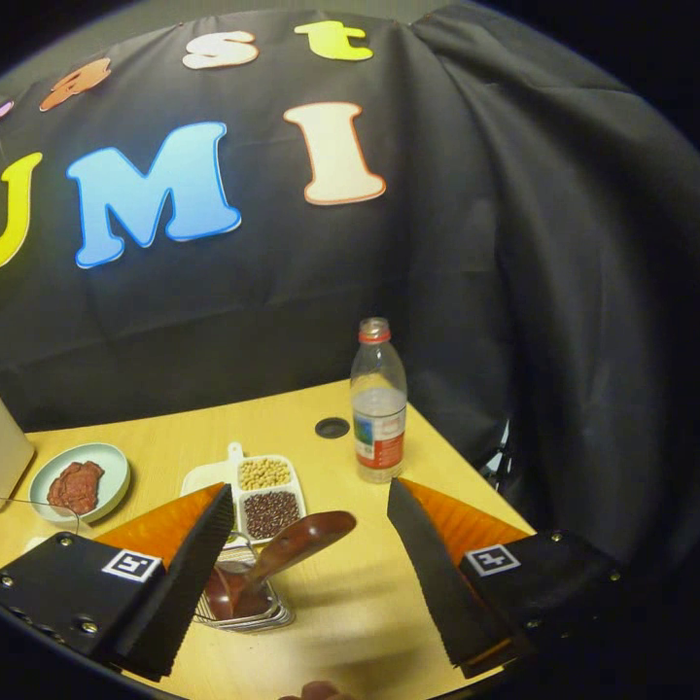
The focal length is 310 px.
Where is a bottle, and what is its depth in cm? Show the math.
Position in the image: (379, 382)
Opposite edges: (352, 401), (406, 398)
Size in the image = √((406 − 352)² + (401 − 398)²) = 54 px
Physical size ≈ 5.6 cm
Distance = focal length × physical size / size in the image = 310 × 5.6 / 54 = 32.1 cm
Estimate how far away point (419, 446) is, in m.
0.415
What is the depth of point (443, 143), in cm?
49.9
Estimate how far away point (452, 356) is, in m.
0.621
